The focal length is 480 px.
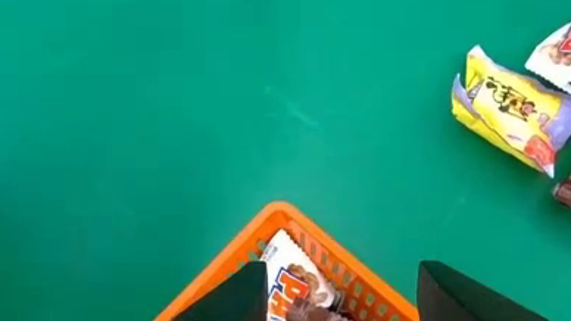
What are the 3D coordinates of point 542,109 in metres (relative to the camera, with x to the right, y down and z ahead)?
(0.147, -0.029, 0.276)

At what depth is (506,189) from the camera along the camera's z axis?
0.903ft

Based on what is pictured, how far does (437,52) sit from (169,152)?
0.189 metres

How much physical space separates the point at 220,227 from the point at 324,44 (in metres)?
0.147

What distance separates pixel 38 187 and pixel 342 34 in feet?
0.755

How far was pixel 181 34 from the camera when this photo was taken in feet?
1.174

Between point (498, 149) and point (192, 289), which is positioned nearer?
point (192, 289)

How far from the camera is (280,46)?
34.2 centimetres

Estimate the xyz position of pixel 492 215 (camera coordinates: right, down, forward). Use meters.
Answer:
(0.117, 0.032, 0.269)

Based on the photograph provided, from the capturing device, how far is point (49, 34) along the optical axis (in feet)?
1.228

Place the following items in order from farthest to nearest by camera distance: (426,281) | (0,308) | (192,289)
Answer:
(0,308) > (192,289) > (426,281)

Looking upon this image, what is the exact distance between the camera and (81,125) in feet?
1.087

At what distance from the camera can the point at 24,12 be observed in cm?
38.9

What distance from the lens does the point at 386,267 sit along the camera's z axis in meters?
0.263

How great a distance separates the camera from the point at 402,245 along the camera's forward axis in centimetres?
26.8

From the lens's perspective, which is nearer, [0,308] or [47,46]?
[0,308]

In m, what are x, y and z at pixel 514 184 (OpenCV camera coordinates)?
(0.132, 0.014, 0.276)

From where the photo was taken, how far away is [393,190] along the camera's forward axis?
283 mm

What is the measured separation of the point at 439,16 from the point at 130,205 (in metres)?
0.243

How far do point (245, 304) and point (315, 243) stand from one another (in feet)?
0.459

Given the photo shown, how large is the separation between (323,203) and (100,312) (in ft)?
0.476

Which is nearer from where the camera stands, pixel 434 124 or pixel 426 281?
pixel 426 281

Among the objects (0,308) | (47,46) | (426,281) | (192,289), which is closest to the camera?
(426,281)
